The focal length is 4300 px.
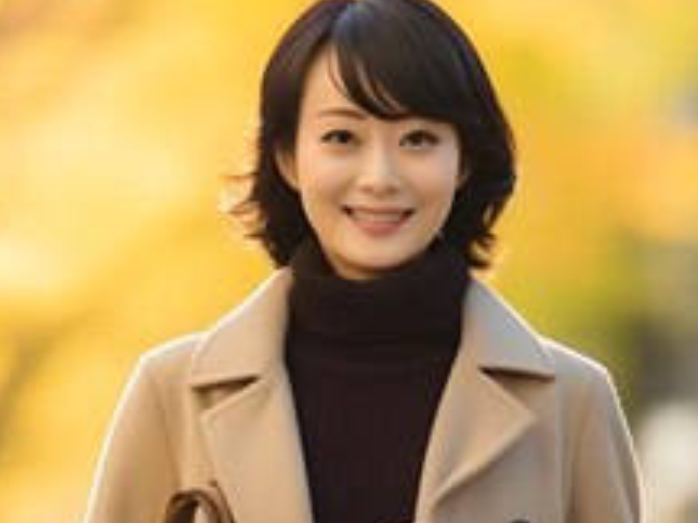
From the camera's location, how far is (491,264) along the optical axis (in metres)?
5.28

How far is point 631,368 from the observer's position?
188ft

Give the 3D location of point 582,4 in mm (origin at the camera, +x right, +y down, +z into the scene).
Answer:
(1850, -2031, 34240)

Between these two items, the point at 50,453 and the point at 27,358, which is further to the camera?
the point at 50,453

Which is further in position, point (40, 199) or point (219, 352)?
point (40, 199)

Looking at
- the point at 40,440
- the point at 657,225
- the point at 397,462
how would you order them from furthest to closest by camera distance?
the point at 40,440 → the point at 657,225 → the point at 397,462

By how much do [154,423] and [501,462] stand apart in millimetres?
451

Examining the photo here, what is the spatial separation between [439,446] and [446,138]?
0.38 metres

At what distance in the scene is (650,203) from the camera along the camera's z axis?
42.6m

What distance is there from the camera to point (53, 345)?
51.4 metres

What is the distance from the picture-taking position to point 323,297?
16.5ft

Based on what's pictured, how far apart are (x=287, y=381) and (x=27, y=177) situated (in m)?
29.1

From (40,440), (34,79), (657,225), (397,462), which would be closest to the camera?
(397,462)

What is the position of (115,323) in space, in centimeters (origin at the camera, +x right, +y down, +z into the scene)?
(-275, 73, 5058)

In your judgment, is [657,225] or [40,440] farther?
[40,440]

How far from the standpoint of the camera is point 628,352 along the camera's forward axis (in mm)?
56755

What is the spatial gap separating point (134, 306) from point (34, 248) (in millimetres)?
11934

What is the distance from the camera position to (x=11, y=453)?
65286 mm

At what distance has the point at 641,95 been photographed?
3682 centimetres

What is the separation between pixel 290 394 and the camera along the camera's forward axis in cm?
500

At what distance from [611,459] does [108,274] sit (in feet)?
131

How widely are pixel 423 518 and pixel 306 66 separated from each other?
58 cm

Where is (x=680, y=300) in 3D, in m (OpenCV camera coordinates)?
(4.05, 0.48, 52.79)
